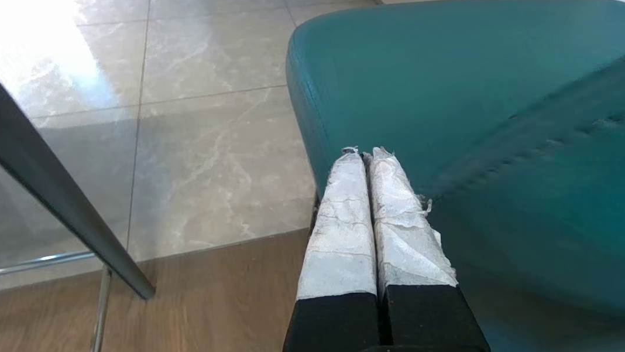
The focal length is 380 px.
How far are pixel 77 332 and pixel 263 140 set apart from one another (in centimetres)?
65.8

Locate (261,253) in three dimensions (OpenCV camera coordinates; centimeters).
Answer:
(-12.0, 18.5, 90.5)

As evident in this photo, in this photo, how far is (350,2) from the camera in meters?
1.737

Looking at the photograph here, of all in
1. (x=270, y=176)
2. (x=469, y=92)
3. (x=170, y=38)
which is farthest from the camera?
(x=170, y=38)

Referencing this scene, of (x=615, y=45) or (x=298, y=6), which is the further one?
(x=298, y=6)

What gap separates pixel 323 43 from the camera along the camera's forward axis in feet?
1.185

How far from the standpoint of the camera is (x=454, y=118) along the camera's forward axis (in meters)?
0.293

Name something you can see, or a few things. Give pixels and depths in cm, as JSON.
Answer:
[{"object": "teal stool", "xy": [482, 86], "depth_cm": 31.4}]

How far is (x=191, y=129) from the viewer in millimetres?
1197

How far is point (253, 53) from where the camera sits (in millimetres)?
1468

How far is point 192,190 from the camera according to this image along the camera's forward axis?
1.041 m

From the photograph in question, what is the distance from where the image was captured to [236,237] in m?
0.944

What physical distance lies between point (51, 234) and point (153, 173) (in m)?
0.279

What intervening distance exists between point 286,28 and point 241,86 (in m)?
0.416

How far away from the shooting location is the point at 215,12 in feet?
5.506

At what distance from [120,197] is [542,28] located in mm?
1009

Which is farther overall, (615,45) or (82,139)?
(82,139)

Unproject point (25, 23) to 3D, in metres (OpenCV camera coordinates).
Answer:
(-1.141, -0.606, 1.575)
